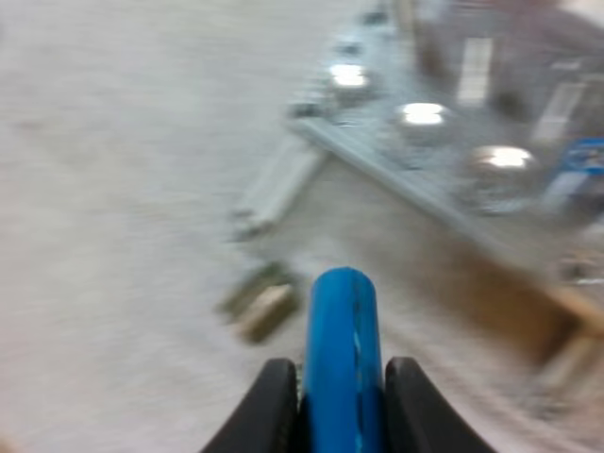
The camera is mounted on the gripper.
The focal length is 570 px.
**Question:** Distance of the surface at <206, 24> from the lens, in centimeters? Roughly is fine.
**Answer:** The surface at <206, 24> sits about 43 cm away.

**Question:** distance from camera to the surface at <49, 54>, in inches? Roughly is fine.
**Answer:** About 18 in from the camera.

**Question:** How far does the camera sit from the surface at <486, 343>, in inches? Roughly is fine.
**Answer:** I'd estimate 14 in.

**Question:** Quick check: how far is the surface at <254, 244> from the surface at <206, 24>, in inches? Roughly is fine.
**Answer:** approx 7 in

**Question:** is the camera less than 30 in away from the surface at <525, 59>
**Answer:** yes

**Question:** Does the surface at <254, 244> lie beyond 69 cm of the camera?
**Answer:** no

